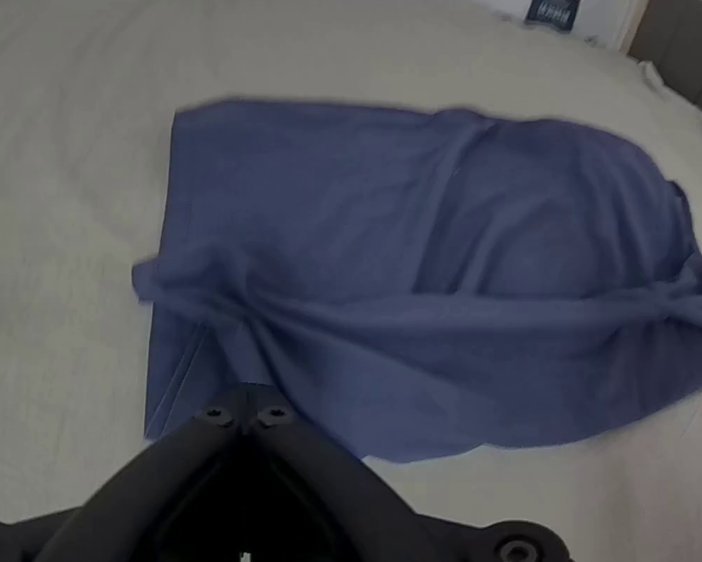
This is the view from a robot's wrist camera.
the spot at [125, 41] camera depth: 0.405m.
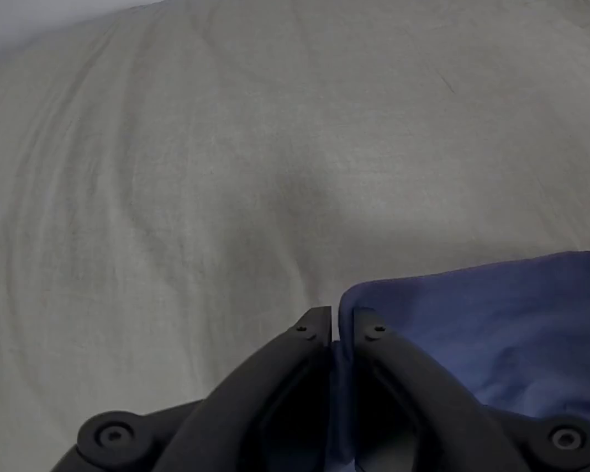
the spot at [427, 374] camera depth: 0.071m.
